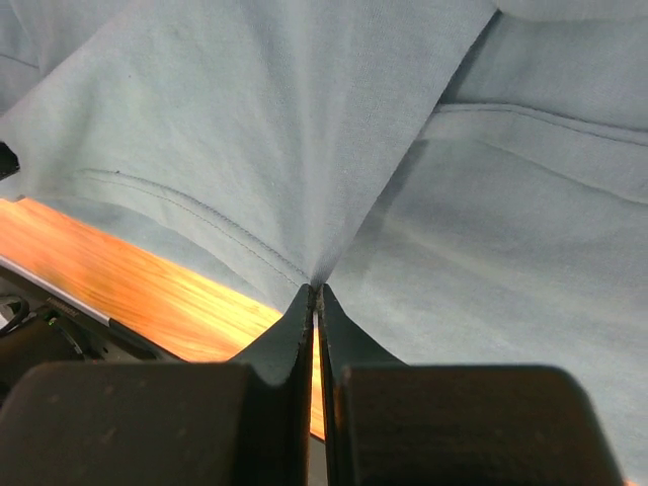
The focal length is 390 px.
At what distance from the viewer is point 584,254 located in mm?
129

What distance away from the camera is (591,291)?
134 mm

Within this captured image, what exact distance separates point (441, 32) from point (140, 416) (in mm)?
120

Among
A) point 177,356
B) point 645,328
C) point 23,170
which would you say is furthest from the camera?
point 177,356

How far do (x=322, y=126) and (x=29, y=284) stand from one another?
1.105 ft

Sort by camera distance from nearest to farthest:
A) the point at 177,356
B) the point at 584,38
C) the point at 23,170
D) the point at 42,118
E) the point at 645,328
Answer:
the point at 584,38
the point at 645,328
the point at 42,118
the point at 23,170
the point at 177,356

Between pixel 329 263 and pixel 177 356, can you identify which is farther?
pixel 177 356

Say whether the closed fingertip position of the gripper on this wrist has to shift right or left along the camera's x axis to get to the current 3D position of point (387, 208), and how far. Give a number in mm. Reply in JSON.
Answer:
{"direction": "right", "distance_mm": 27}

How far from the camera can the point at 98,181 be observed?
207 millimetres

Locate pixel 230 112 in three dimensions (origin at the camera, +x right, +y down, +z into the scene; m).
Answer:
(-0.035, -0.050, 0.154)

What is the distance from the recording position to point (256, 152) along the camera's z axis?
15.8 cm

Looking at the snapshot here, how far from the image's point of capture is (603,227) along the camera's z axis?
0.403 ft

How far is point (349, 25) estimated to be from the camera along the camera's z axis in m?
0.117

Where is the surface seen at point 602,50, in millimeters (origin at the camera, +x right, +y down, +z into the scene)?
(77, -52, 105)

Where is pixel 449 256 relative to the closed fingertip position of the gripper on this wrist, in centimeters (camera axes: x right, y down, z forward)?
(5.1, -1.4, 0.2)

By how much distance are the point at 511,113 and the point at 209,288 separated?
184mm

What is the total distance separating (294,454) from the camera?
6.3 centimetres

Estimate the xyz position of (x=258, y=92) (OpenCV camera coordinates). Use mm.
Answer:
(-22, -55, 144)

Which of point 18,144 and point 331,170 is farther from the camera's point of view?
point 18,144

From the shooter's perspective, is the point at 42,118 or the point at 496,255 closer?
the point at 496,255

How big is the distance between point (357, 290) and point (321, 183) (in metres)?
0.058

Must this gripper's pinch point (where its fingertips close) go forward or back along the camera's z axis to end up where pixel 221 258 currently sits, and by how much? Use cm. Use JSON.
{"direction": "forward", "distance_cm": 5.4}

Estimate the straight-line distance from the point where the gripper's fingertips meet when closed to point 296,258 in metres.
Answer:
0.029

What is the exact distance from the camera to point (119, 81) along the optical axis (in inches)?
6.39

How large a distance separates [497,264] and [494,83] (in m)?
0.063

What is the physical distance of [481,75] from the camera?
0.392ft
